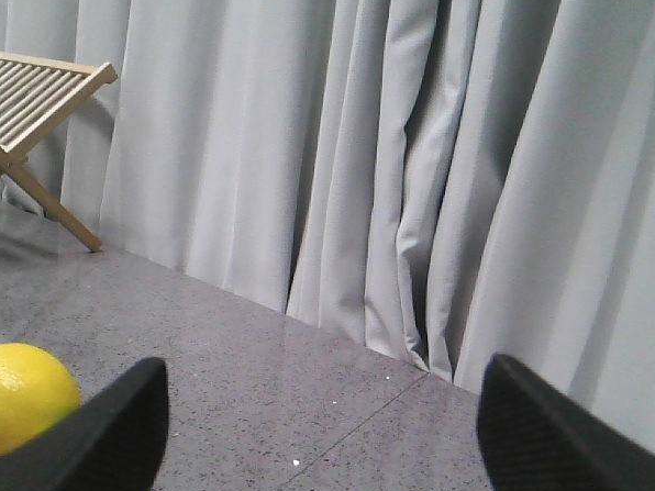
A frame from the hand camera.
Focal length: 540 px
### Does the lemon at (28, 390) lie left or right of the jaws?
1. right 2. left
2

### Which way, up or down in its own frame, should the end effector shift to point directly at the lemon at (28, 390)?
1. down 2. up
1

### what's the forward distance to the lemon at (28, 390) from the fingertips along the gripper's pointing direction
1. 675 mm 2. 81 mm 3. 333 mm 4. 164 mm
4

